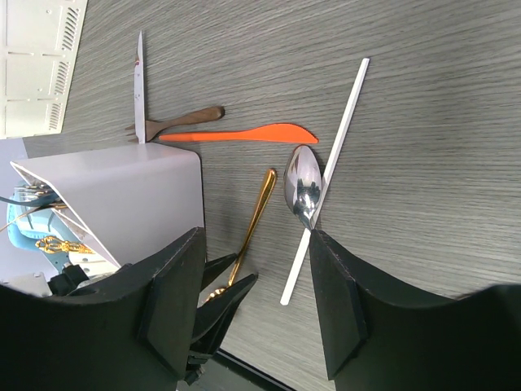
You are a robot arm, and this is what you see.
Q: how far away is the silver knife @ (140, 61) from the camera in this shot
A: Approx. 333mm
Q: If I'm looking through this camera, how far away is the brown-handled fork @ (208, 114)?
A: Approx. 285mm
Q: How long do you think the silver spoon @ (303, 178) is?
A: Approx. 58mm
